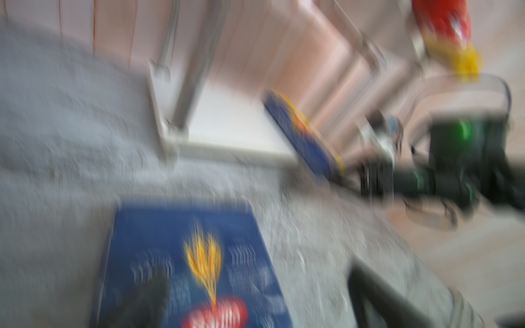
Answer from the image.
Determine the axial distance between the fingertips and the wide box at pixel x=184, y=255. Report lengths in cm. 4.7 cm
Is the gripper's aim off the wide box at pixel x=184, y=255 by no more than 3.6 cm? No
